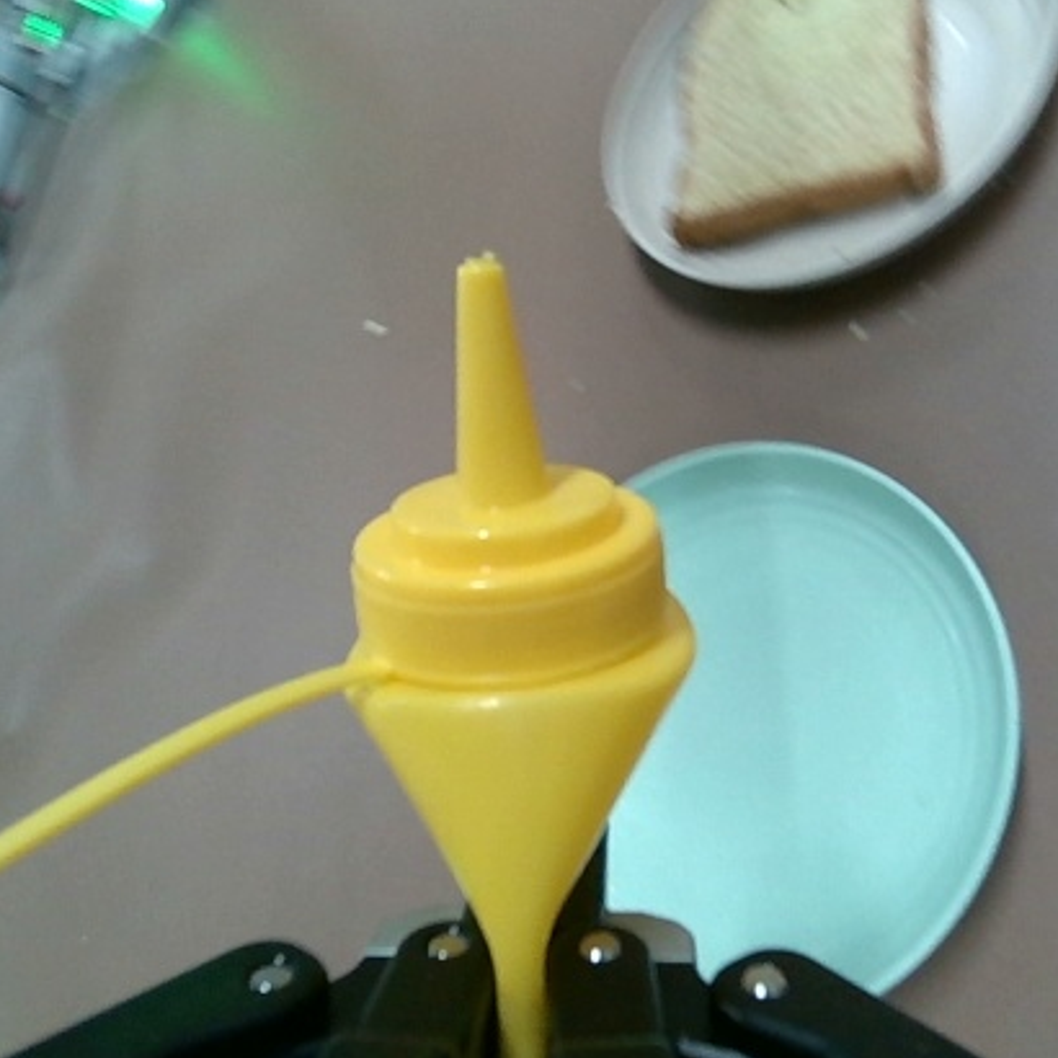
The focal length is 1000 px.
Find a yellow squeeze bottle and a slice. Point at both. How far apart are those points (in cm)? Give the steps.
Yellow squeeze bottle: pixel (525, 628), depth ~ 10.5 cm
Slice: pixel (806, 65), depth ~ 42.4 cm
Offset in the image plane ~ 22.1 cm
Depth offset = 42.4 - 10.5 = 31.9 cm
Total distance = sqrt(offset in the image plane**2 + depth offset**2) = sqrt(22.1**2 + 31.9**2) = 38.8 cm
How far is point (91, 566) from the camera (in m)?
0.63
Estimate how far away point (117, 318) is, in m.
0.72
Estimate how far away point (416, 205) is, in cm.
57.6
